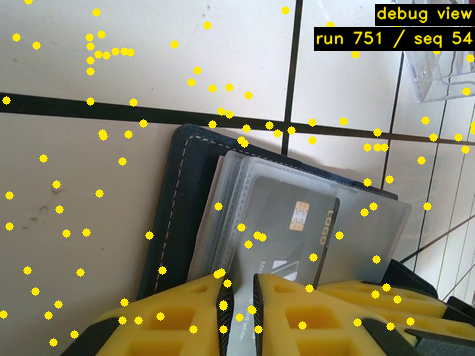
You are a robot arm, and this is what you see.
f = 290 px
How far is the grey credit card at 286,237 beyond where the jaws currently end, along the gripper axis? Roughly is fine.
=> 18 mm.
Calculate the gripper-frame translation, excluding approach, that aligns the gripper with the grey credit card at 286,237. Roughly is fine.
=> 17 mm right and 5 mm up.
